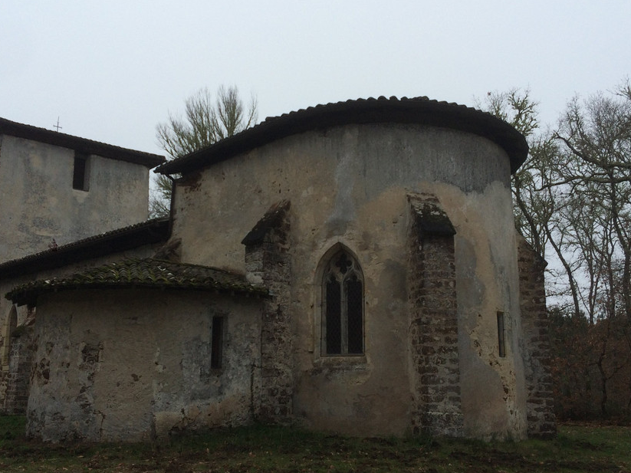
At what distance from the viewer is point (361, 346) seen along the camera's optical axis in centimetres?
1195

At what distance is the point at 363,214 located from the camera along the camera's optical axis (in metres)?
12.2

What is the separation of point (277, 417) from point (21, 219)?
15.0 metres

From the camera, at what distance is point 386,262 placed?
1187 cm

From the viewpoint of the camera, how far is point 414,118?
12528 mm

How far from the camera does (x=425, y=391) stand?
10.6 metres

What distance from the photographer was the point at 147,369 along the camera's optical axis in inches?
422

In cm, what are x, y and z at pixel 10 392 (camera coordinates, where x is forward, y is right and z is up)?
(1795, -874, -446)

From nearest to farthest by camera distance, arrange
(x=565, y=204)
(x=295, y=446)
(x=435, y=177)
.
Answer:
(x=295, y=446) → (x=435, y=177) → (x=565, y=204)

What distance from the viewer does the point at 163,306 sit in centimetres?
1105

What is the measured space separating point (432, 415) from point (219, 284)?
172 inches

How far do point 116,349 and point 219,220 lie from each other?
4465mm

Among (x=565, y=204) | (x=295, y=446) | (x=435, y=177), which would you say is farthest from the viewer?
(x=565, y=204)

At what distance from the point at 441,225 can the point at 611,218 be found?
16168 mm

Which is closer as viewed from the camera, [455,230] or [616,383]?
[455,230]

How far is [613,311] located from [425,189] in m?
13.5

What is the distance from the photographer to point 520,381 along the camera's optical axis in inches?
504

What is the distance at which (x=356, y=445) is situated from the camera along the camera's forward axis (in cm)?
1051

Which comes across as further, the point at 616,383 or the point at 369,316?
the point at 616,383

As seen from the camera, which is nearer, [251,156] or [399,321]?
[399,321]

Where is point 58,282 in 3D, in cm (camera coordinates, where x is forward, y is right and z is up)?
(1093, -447, -80)

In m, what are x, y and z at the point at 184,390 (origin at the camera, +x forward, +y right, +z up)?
(10.97, -2.30, -2.71)

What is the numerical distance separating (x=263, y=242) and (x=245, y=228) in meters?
1.55
